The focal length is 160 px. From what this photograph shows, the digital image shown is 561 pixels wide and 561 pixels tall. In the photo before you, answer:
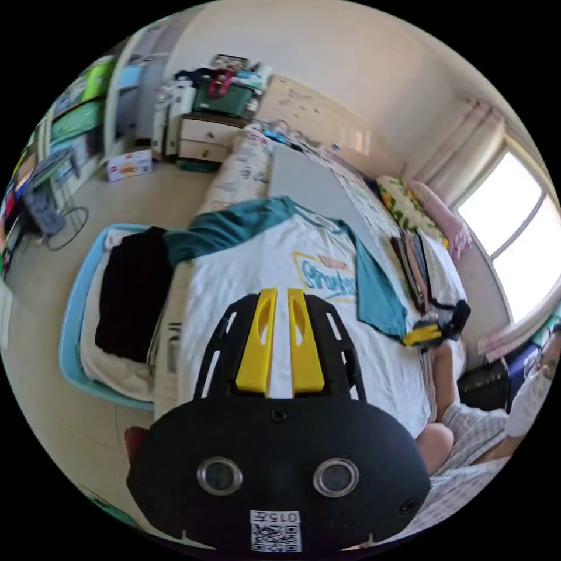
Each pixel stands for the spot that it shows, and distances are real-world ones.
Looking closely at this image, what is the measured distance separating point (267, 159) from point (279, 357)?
0.838 metres

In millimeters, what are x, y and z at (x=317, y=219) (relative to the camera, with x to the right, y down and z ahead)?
(110, -203, 475)

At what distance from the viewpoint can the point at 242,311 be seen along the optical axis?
0.315 feet

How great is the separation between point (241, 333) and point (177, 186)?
4.677 ft

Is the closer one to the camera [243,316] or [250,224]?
[243,316]

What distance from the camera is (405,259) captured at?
0.635 metres

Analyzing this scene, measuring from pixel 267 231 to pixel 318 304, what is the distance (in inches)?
11.37

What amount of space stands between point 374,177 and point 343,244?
211.1cm

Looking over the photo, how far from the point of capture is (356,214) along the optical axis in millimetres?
692

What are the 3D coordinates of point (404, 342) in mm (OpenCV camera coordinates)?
(327, 151, 351)

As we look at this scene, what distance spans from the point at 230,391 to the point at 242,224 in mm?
341

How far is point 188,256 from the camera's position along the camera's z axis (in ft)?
0.897

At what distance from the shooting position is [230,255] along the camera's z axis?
0.958ft

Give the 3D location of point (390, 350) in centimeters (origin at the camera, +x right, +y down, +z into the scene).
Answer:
(25.3, 15.1, 31.7)

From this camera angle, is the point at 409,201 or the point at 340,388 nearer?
the point at 340,388

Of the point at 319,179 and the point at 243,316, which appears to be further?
the point at 319,179

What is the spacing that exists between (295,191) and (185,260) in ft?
1.472

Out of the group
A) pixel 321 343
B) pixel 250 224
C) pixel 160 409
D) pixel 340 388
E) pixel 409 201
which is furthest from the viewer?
pixel 409 201

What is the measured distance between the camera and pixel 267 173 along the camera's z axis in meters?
0.563

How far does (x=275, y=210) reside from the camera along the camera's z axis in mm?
392

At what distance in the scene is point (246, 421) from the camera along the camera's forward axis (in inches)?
1.68

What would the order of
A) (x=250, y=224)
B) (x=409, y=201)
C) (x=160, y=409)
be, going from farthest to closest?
(x=409, y=201) > (x=250, y=224) > (x=160, y=409)

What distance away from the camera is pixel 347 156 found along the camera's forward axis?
4.982 ft
